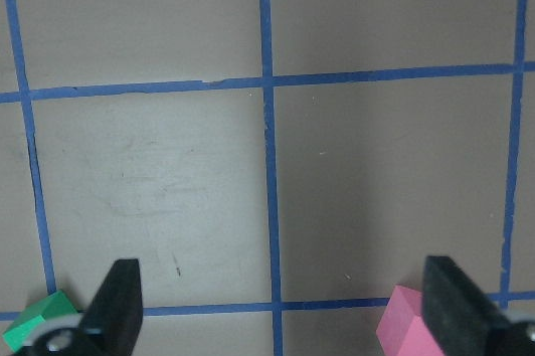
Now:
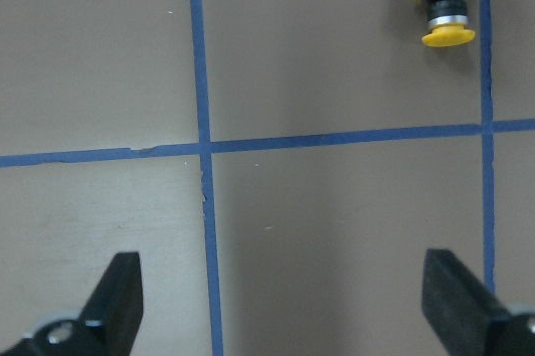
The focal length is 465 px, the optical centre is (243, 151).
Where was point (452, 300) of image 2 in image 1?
on the gripper
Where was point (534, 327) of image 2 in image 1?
on the gripper
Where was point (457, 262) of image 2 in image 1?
on the gripper
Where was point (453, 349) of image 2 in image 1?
on the gripper
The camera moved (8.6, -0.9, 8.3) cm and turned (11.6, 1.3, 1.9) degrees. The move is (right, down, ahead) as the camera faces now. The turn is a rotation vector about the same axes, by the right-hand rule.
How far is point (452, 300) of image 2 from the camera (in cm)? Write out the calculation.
Match in image 1: it moves with the camera, so can't triangulate
Depth by eye ≈ 12.2 cm
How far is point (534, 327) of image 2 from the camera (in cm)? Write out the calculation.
Match in image 1: it moves with the camera, so can't triangulate
Depth by eye ≈ 10.1 cm
